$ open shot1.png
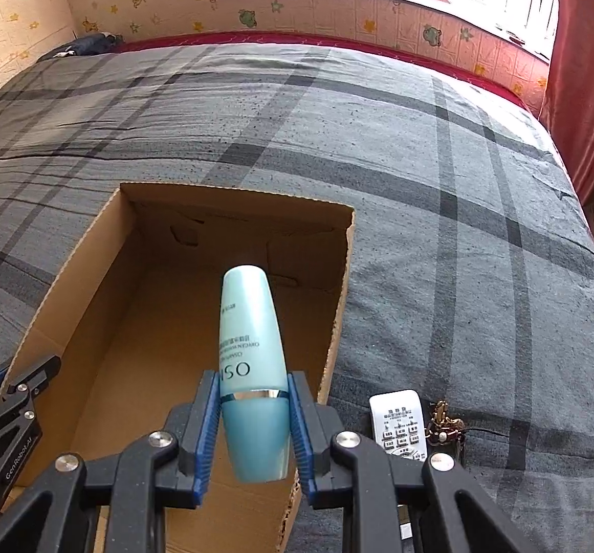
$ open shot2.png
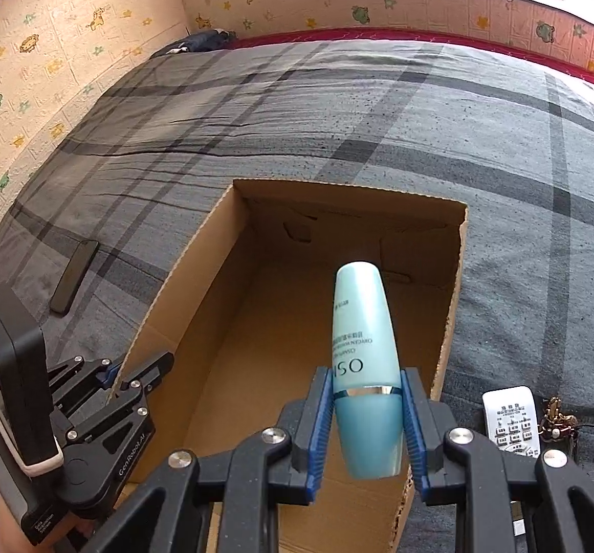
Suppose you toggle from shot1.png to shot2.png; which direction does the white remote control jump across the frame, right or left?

right

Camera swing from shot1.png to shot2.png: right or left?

left

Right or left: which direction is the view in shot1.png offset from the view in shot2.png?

right

